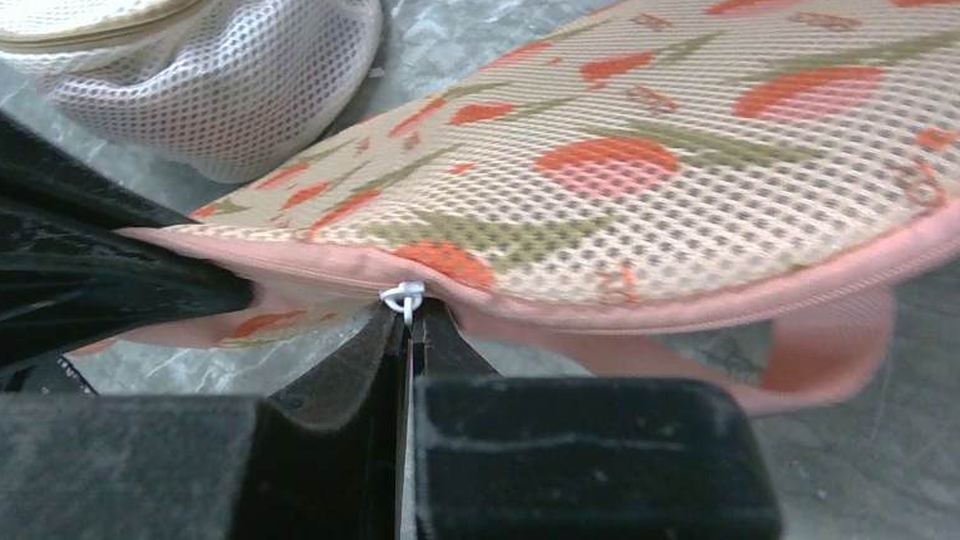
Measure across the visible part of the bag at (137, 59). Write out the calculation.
Actual span ≈ 17.3 cm
Opposite edges: (1, 59), (370, 59)
Span in the image = 370 - 1 = 369 px
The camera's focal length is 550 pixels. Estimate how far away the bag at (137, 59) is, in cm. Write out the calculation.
Depth = focal length * actual span / span in the image = 550 * 17.3 / 369 = 25.8 cm
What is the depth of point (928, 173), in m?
0.096
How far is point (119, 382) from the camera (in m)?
0.335
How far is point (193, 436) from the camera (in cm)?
3.2
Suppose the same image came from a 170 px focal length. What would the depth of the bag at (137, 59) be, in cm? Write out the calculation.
Depth = focal length * actual span / span in the image = 170 * 17.3 / 369 = 8.0 cm
